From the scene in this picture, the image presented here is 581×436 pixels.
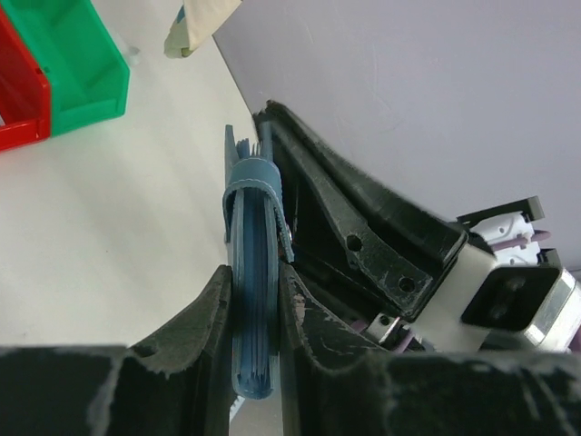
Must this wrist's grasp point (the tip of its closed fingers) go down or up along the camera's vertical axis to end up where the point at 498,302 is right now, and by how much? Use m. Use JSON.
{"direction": "down", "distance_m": 0.022}

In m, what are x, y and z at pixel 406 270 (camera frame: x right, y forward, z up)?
(0.058, 0.202, -0.026)

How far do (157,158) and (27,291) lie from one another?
0.273 metres

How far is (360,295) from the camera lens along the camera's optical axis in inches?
8.63

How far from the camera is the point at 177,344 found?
7.3 centimetres

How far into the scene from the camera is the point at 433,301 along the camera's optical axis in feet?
0.693

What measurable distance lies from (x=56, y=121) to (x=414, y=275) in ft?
1.394

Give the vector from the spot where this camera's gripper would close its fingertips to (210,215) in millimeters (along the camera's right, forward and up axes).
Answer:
(-123, 507, 23)

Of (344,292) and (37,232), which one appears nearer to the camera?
(344,292)

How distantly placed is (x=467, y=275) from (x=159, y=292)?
0.425 m

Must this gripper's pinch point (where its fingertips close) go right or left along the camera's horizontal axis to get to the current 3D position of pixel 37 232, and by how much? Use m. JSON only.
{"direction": "left", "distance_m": 0.268}

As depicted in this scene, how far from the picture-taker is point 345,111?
859 millimetres

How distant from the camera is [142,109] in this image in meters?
0.593

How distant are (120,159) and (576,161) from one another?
779mm

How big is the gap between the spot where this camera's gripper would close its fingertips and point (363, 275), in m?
0.081

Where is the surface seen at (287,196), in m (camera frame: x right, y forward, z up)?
(-0.002, 0.223, 0.012)

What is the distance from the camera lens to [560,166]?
75.2 centimetres

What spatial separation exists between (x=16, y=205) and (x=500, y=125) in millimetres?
792

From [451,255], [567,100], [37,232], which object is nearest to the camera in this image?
[451,255]

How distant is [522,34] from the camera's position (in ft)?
2.267

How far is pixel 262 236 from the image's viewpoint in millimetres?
137

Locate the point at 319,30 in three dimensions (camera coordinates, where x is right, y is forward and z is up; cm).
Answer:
(5.7, 81.0, 38.5)

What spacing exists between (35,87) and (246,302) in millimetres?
403

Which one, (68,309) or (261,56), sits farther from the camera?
(261,56)

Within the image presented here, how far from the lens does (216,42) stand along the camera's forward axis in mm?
901

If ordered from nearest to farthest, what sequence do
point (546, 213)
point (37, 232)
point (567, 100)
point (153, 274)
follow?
point (37, 232) → point (153, 274) → point (567, 100) → point (546, 213)
